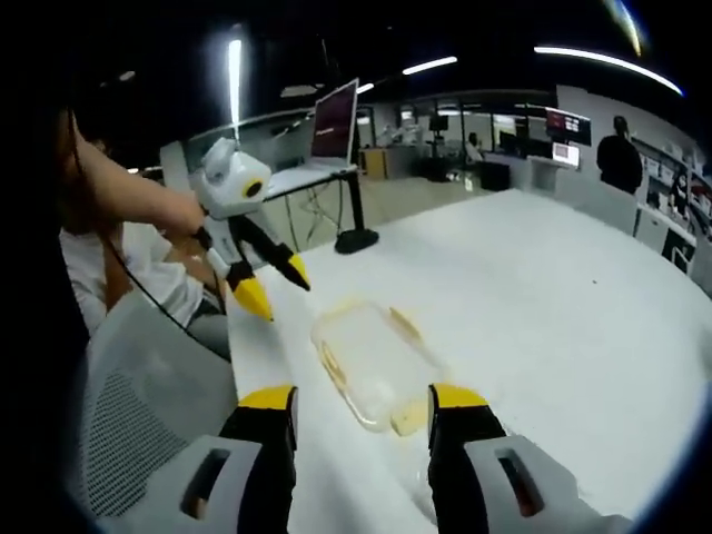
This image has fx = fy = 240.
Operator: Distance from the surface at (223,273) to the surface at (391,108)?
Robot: 570.0 centimeters
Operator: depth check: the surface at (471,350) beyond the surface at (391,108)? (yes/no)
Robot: no
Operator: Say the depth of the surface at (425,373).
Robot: 23.4 centimeters
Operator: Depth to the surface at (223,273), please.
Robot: 21.7 centimeters
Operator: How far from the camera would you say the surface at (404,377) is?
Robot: 23.4 centimeters
